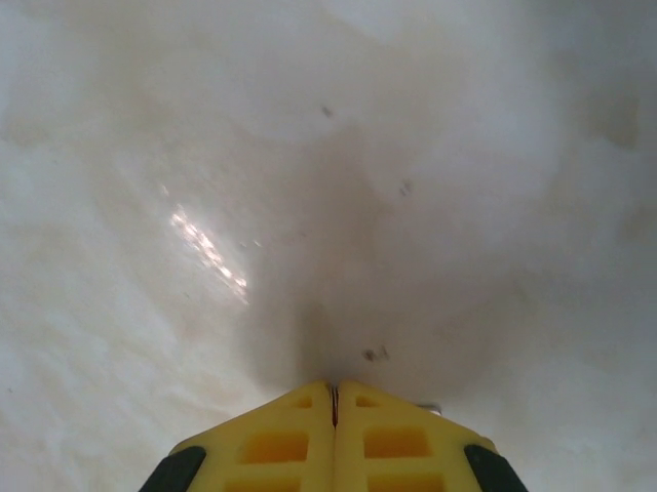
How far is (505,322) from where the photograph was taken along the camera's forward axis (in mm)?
87

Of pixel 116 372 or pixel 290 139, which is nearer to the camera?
pixel 290 139

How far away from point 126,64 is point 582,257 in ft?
0.319

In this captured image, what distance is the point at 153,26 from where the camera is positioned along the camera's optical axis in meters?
0.073

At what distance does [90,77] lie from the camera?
7.7 centimetres

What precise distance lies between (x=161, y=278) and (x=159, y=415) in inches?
1.51

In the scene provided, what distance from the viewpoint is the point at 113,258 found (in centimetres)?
8.9

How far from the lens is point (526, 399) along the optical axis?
0.093m

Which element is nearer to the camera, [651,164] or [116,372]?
[651,164]

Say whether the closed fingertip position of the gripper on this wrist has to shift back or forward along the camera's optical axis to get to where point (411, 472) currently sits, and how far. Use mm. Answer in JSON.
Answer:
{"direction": "back", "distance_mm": 35}

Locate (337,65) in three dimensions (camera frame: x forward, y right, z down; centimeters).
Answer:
(7.3, 0.2, -3.4)

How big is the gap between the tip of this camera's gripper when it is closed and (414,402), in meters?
0.020

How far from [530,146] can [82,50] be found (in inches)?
3.40

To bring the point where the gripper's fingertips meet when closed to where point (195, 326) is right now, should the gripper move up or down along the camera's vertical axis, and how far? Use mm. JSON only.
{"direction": "up", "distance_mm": 18}

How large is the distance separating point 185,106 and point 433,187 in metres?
0.051

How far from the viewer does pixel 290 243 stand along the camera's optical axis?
8.5cm

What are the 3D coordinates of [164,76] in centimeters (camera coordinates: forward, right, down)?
(7.6, -3.1, -3.3)

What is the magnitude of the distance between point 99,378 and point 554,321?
10.8cm

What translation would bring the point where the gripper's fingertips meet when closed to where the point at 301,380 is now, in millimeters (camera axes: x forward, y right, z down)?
(2, -7, -4)

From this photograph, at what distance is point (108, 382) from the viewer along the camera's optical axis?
0.100 meters

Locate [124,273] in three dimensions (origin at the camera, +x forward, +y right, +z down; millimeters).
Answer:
(90, -46, 5)

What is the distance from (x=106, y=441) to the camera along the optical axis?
4.18 inches

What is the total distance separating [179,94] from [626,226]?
0.091 metres

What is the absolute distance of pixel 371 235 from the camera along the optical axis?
0.273 feet
